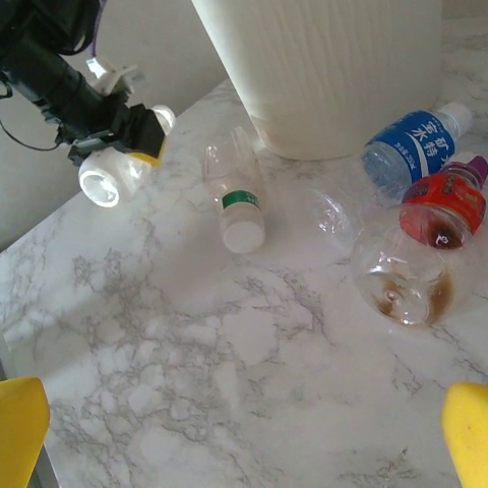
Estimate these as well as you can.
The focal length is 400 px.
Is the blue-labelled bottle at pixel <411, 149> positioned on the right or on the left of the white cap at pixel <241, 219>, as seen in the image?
Right
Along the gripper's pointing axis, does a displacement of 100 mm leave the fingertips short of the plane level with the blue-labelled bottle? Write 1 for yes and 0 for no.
1
